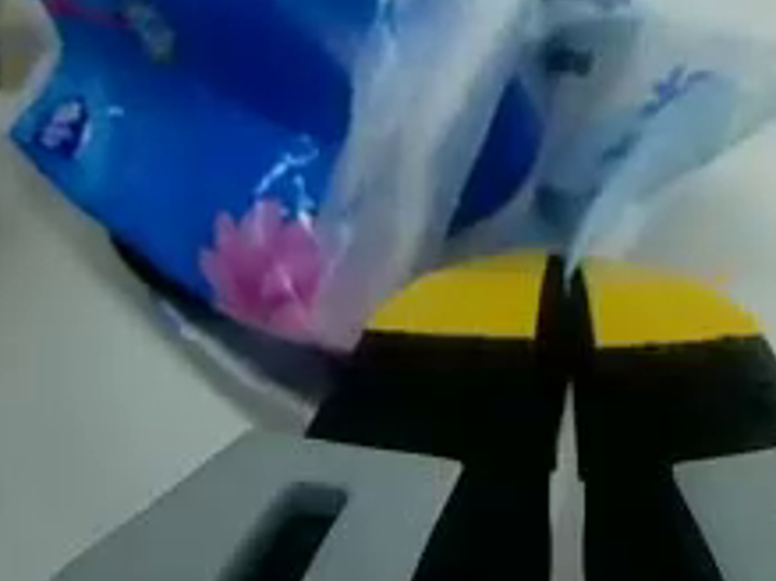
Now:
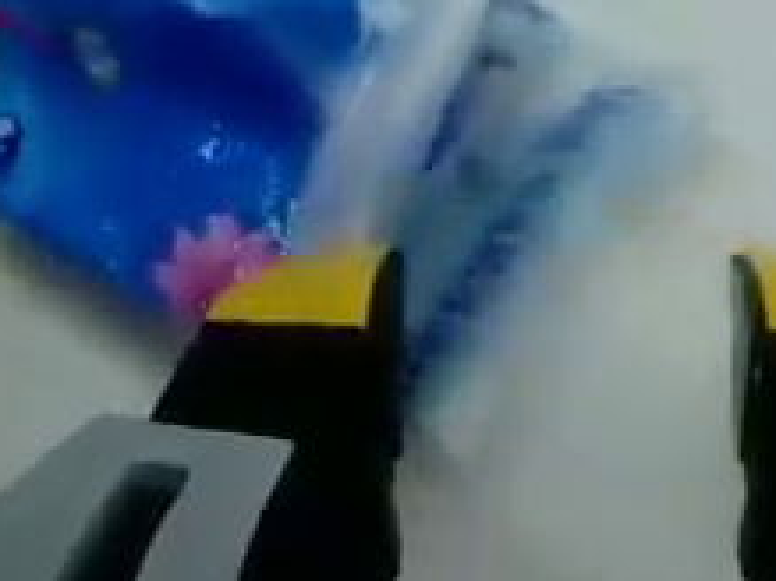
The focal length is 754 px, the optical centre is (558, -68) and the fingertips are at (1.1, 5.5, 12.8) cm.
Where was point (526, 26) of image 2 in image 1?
[596, 13]
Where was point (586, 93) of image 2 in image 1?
[663, 81]
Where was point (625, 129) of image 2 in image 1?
[695, 115]
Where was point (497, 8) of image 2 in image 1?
out of view
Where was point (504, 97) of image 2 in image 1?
[581, 96]
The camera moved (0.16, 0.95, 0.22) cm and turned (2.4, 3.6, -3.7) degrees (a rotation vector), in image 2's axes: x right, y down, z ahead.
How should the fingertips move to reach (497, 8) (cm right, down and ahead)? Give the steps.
Match in image 1: out of view, so can't triangulate
Depth ≈ 20.9 cm
Right of the camera = (x − centre x) × depth / focal length = (497 − 558) × 20.9 / 754 = -1.7 cm
Down from the camera = (y − centre y) × depth / focal length = (8 − (-68)) × 20.9 / 754 = 2.1 cm
Offset = (right, down, depth) − fingertips = (-1.7, 2.1, 20.9) − (1.1, 5.5, 12.8) = (-2.8, -3.4, 8.1) cm
Would the fingertips close on that exact spot? no
